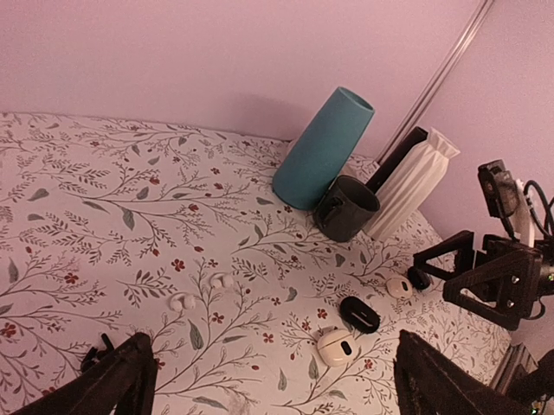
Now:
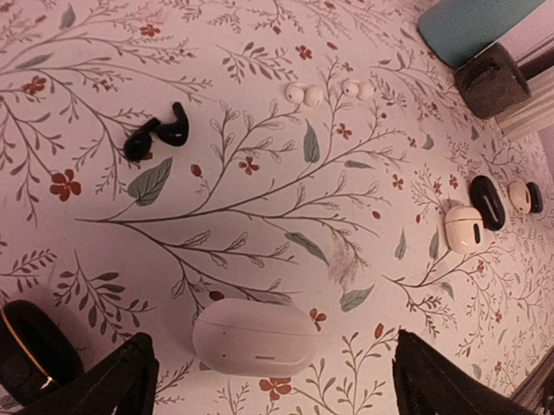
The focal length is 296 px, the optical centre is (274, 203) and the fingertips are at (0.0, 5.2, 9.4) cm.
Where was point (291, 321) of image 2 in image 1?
out of view
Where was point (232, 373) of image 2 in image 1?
out of view
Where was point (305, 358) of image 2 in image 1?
out of view
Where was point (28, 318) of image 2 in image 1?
out of view
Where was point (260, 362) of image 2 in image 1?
out of view
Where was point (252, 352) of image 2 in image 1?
out of view
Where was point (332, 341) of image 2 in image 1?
out of view
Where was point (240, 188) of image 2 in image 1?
[157, 379]
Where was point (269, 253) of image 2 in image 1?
[186, 413]
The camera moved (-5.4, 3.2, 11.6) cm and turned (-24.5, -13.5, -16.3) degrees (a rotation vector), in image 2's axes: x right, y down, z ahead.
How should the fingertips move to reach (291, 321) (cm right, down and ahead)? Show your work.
Match in image 1: out of view, so can't triangulate
Estimated depth ≈ 14.4 cm
Right of the camera ≈ 0.9 cm
Down from the camera ≈ 6.1 cm
From the fingertips = (right, down, depth) − fingertips = (0.9, 6.1, 14.4) − (0.0, 5.2, 9.4) = (0.9, 0.9, 5.0) cm
Would the fingertips close on that exact spot? no
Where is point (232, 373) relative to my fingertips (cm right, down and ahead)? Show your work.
Match in image 1: out of view, so can't triangulate
Estimated depth ≈ 12.8 cm
Right of the camera ≈ -2.1 cm
Down from the camera ≈ 8.4 cm
From the fingertips = (right, down, depth) − fingertips = (-2.1, 8.4, 12.8) − (0.0, 5.2, 9.4) = (-2.1, 3.2, 3.4) cm
Would the fingertips close on that exact spot? no
